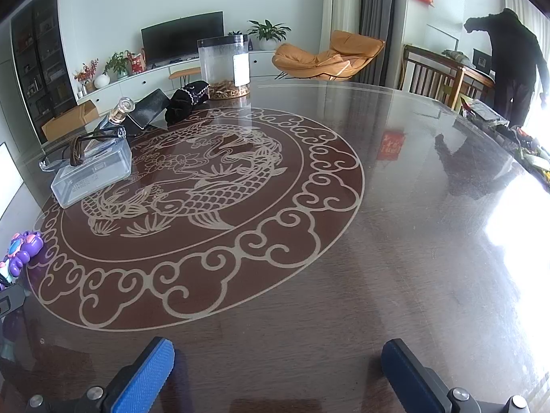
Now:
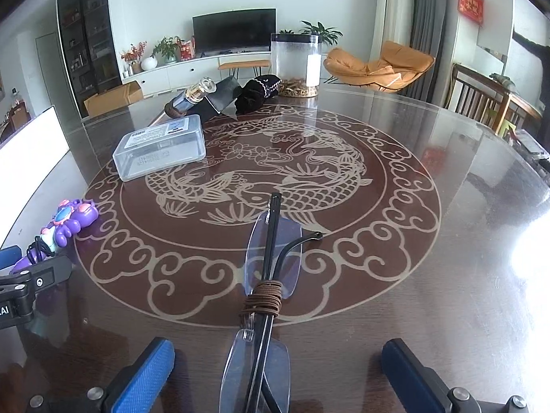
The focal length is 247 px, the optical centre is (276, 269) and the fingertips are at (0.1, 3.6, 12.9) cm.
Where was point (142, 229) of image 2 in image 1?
[76, 251]
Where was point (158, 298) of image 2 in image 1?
[86, 311]
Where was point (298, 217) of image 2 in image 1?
[204, 218]
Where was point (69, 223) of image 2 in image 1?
[20, 254]
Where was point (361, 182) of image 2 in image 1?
[274, 172]
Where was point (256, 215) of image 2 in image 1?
[167, 222]
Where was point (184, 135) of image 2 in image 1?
[108, 156]
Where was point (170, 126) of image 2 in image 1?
[98, 150]
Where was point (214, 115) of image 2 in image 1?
[142, 131]
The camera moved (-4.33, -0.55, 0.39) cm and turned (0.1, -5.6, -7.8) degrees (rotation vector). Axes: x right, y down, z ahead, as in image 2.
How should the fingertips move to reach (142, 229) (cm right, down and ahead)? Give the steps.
Match in image 1: (76, 251)
Lens distortion: too large to triangulate
Depth by eye ≈ 16.0 cm
Right of the camera ≈ -9.8 cm
Down from the camera ≈ -2.9 cm
Offset = (right, down, depth) − fingertips = (-9.8, -2.9, 16.0) − (0.1, 3.6, 12.9) = (-9.9, -6.5, 3.1) cm
Between the fingers? no
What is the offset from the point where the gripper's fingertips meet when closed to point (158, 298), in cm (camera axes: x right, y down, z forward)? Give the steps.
Match in image 1: (86, 311)
Lens distortion: too large to triangulate
Depth by eye ≈ 12.8 cm
Right of the camera ≈ -6.7 cm
Down from the camera ≈ 1.7 cm
Offset = (right, down, depth) − fingertips = (-6.7, 1.7, 12.8) − (0.1, 3.6, 12.9) = (-6.8, -1.9, -0.1) cm
Between the fingers? no
